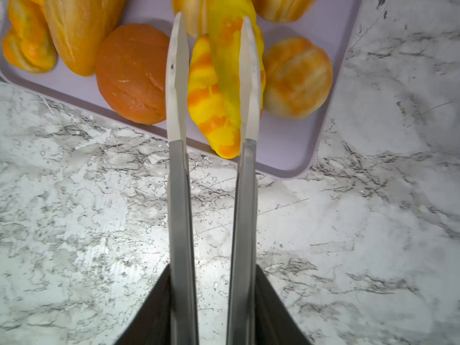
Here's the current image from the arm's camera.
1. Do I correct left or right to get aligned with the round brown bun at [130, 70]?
Left, that's it.
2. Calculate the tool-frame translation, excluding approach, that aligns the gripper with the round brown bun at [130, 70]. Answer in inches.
It's 3.1 inches left and 3.2 inches up.
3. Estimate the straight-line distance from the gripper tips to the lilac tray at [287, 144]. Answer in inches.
The lilac tray at [287, 144] is 7.4 inches away.
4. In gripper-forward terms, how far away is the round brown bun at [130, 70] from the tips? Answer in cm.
About 14.0 centimeters.
